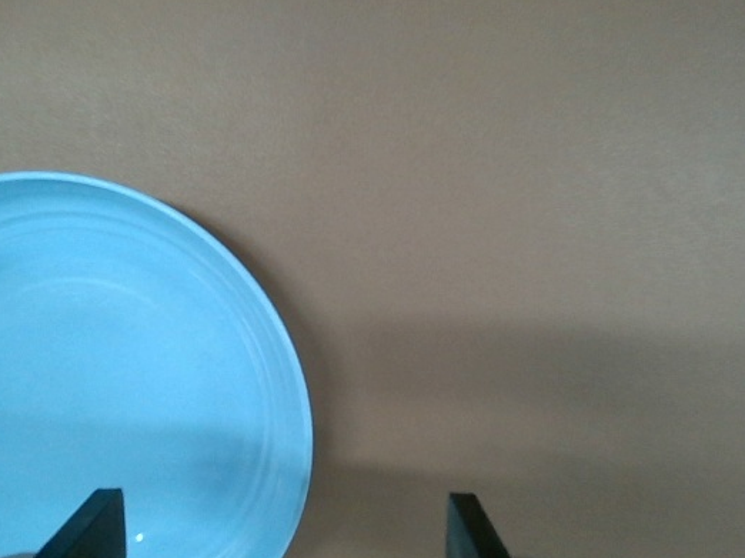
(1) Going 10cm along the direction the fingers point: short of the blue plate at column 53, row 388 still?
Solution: No.
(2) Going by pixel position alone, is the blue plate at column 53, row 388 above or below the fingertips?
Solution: Above.
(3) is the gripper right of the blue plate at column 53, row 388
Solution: Yes.
